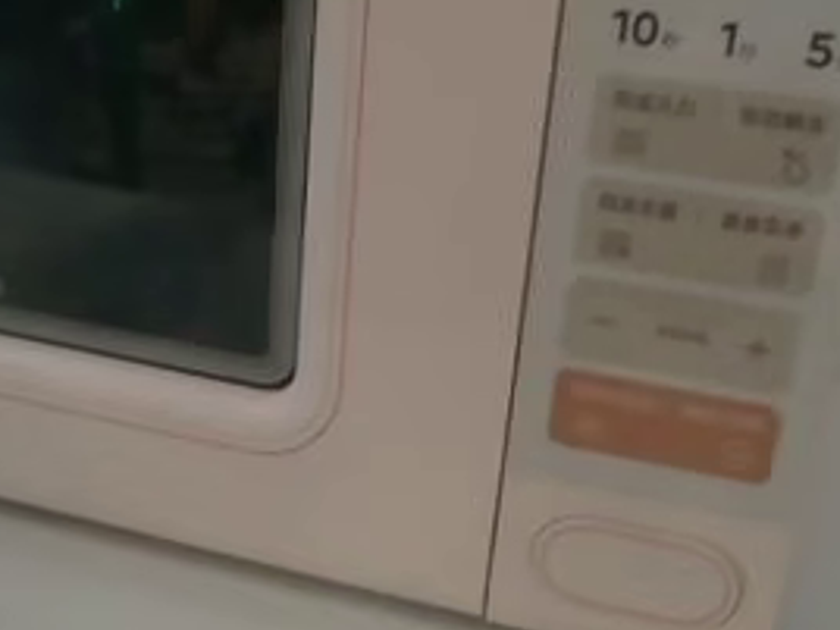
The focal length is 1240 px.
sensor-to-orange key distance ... 32.5 centimetres
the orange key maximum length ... 5.8 centimetres
